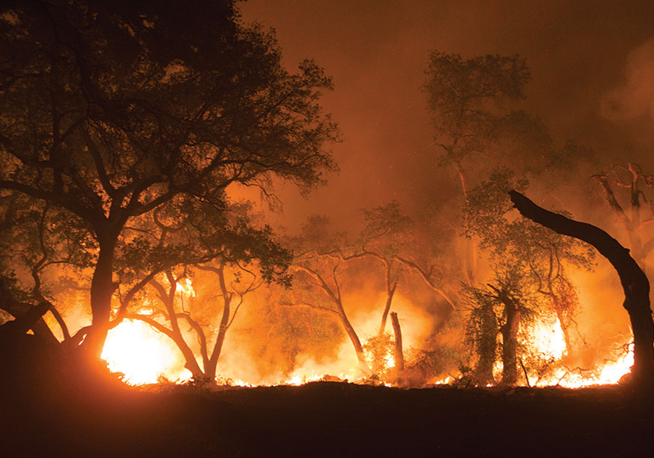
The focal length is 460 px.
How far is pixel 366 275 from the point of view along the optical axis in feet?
145

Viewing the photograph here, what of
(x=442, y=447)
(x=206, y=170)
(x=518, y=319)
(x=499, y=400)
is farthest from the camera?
(x=518, y=319)

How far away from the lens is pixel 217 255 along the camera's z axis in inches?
562

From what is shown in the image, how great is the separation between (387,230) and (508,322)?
15831 mm

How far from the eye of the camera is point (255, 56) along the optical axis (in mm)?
13313

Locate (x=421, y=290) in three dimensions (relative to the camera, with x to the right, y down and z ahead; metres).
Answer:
(9.13, 5.86, 43.30)

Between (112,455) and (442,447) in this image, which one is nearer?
(112,455)

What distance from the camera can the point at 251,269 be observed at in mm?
34502

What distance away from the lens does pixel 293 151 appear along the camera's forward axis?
50.4 ft

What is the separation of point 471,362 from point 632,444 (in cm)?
1971

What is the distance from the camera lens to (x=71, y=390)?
595 cm

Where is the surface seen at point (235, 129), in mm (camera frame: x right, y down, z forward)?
(-2651, -2911, 13423)

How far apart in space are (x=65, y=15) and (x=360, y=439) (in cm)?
989

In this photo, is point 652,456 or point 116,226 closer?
point 652,456

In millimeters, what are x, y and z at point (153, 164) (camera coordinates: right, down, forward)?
(-5190, -1937, 13849)

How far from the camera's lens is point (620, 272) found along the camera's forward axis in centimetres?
941

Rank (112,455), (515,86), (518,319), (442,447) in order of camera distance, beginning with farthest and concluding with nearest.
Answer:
(515,86) → (518,319) → (442,447) → (112,455)

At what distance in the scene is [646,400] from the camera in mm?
7927

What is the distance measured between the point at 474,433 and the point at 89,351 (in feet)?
24.9

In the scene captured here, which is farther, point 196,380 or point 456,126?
point 456,126

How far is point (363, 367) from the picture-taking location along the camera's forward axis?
28.8 m

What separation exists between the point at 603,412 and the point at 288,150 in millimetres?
11282

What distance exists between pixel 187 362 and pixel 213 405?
16100 mm
